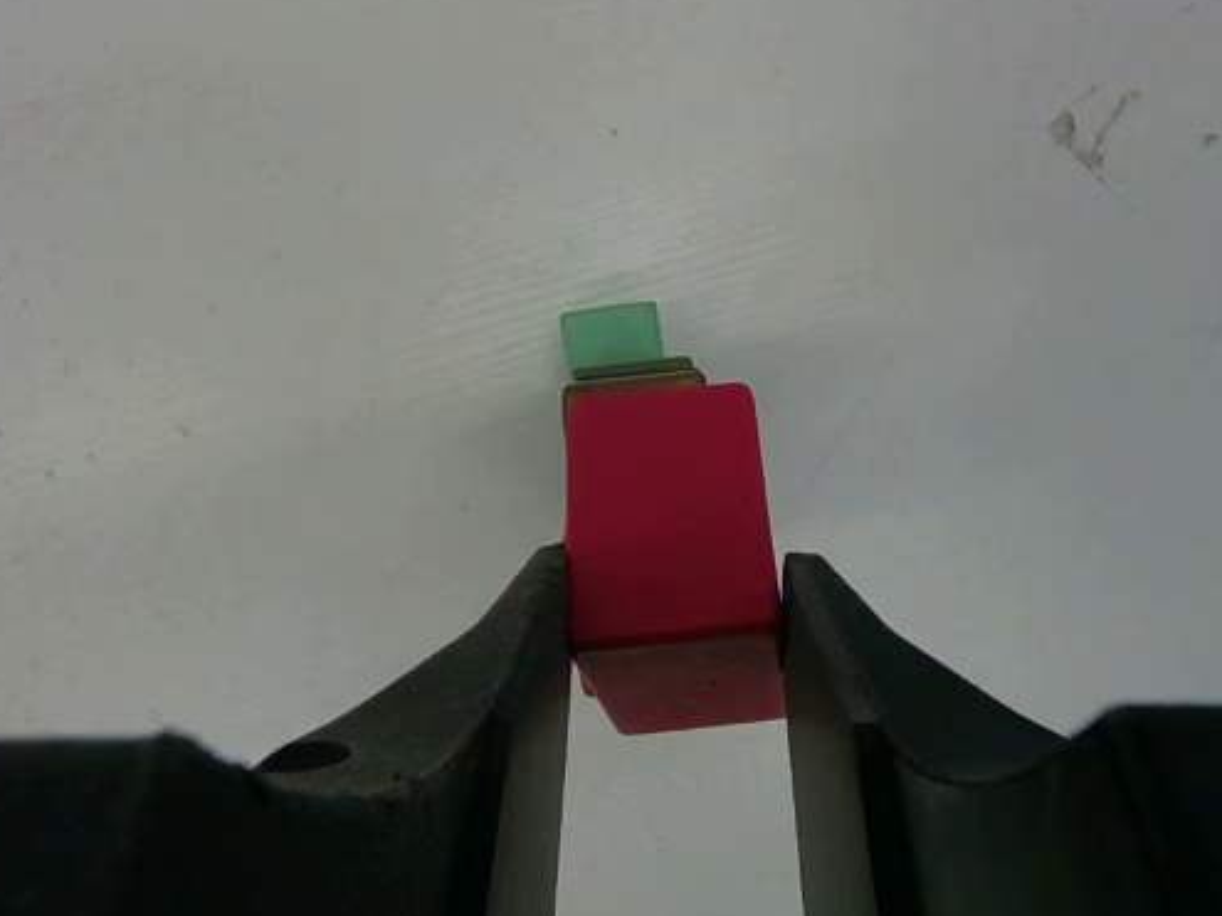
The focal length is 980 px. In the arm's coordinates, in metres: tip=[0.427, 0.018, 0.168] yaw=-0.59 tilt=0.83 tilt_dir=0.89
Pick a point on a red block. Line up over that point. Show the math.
Red block: pixel (670, 492)
Where the gripper would land: (687, 549)
Error right in the image ≈ -0.003 m
Error up in the image ≈ 0.010 m
Image right, in the arm's axes = (cos(yaw), sin(yaw)) = (cos(-0.59), sin(-0.59)) = (0.831, -0.556)
Image up, in the arm's axes = (-sin(yaw), cos(yaw)) = (0.556, 0.831)
Move = error right × image right + error up × image up = -0.003 × (0.831, -0.556) + 0.010 × (0.556, 0.831) = (0.003, 0.010) m
Goal = tip + move = (0.427, 0.018) + (0.003, 0.010) = (0.430, 0.028) m
Distance to move = √(0.003² + 0.010²) = 0.010 m
Lined up to begin with (within 0.02 m)? 0.010 < 0.02, so yes
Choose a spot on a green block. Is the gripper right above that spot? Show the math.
Green block: pixel (613, 337)
Where the gripper would land: (687, 549)
Error right in the image ≈ -0.009 m
Error up in the image ≈ 0.040 m
Image right, in the arm's axes = (cos(yaw), sin(yaw)) = (cos(-0.59), sin(-0.59)) = (0.831, -0.556)
Image up, in the arm's axes = (-sin(yaw), cos(yaw)) = (0.556, 0.831)
Move = error right × image right + error up × image up = -0.009 × (0.831, -0.556) + 0.040 × (0.556, 0.831) = (0.015, 0.038) m
Goal = tip + move = (0.427, 0.018) + (0.015, 0.038) = (0.442, 0.056) m
Distance to move = √(0.015² + 0.038²) = 0.041 m
Lined up (within 0.02 m)? 0.041 ≥ 0.02, so no
